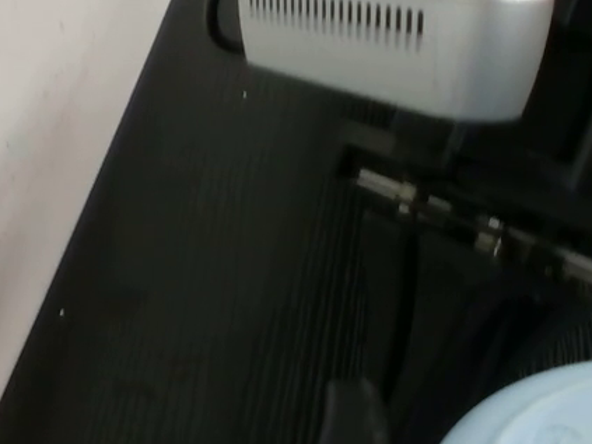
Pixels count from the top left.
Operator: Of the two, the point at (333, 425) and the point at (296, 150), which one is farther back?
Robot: point at (296, 150)
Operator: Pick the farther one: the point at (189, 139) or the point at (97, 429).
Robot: point at (189, 139)
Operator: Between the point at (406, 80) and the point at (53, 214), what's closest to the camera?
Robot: point at (406, 80)
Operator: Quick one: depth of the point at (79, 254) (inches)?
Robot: 13.8
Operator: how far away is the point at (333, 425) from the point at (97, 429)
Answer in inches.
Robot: 9.0
